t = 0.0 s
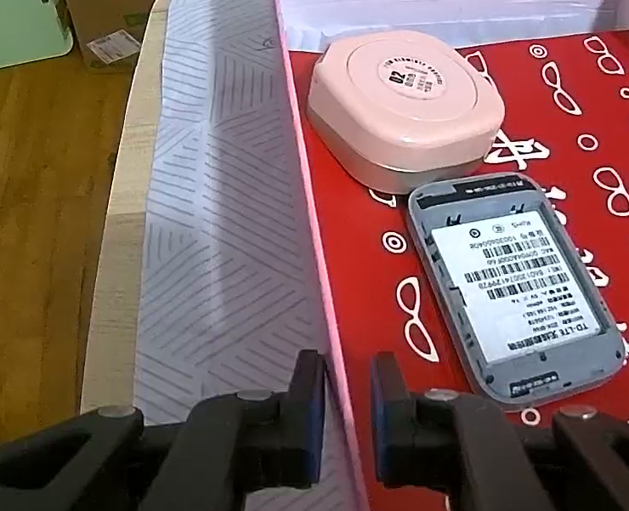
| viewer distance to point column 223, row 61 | 34.6 cm. |
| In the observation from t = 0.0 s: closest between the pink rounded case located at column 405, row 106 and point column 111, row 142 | The pink rounded case located at column 405, row 106. |
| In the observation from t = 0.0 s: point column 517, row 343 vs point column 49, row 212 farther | Point column 49, row 212. |
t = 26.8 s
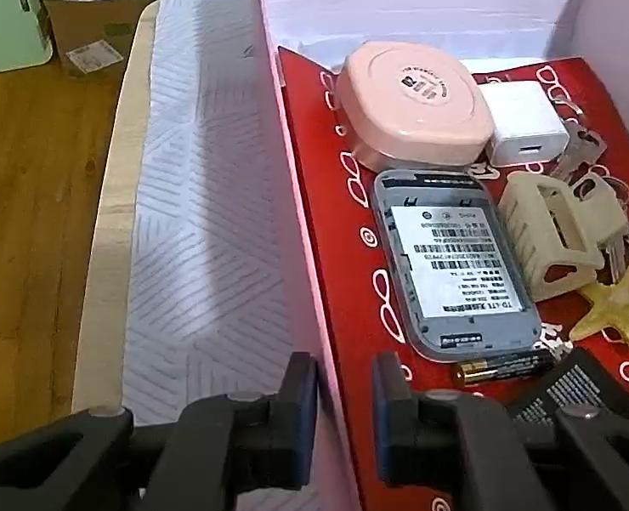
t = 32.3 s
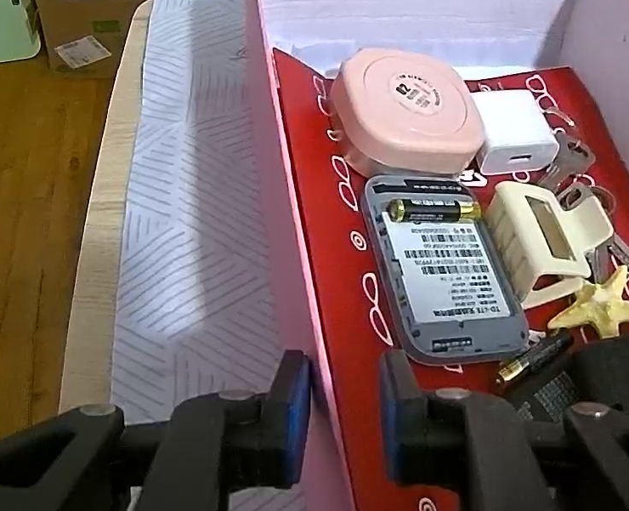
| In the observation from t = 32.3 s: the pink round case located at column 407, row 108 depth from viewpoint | 31.3 cm. |
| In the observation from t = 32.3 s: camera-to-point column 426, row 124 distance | 31.0 cm. |
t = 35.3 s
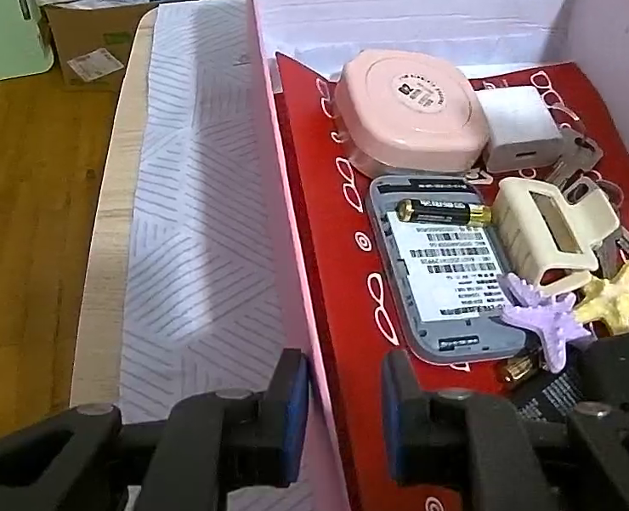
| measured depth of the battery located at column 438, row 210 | 29.0 cm. |
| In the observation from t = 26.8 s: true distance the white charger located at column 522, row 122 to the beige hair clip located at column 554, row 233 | 8.0 cm. |
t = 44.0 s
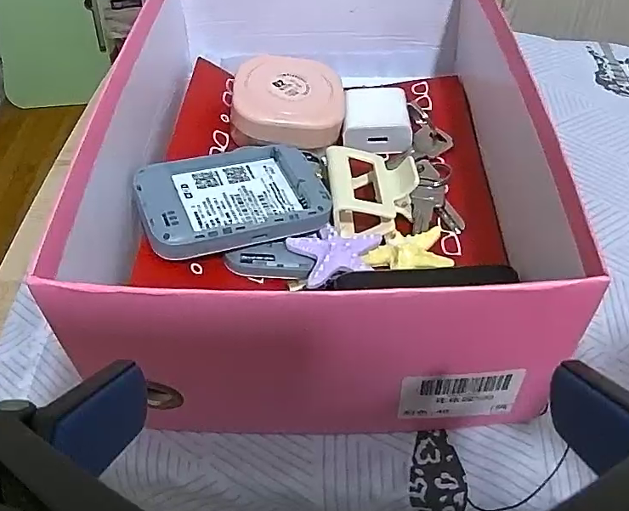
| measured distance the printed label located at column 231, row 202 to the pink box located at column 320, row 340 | 12.8 cm. |
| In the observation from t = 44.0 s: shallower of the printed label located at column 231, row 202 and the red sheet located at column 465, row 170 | The printed label. |
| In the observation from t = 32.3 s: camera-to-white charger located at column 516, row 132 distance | 32.8 cm. |
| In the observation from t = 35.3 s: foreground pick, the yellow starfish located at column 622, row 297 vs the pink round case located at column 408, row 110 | The yellow starfish. |
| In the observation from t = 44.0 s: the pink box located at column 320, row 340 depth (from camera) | 22.7 cm. |
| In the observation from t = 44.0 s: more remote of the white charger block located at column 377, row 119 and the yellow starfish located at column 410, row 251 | The white charger block. |
